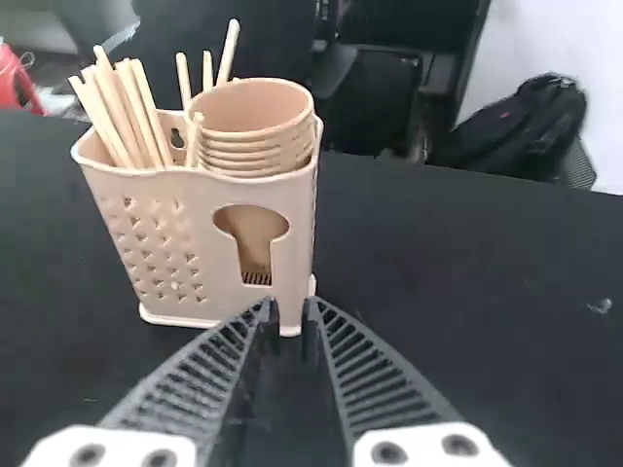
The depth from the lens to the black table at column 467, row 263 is 14.8 in.
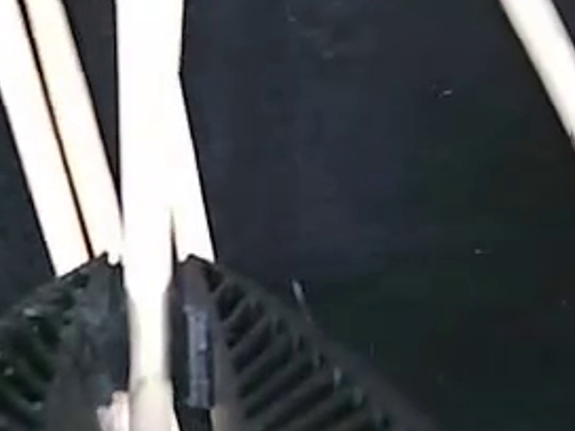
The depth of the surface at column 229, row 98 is 6.1 in.
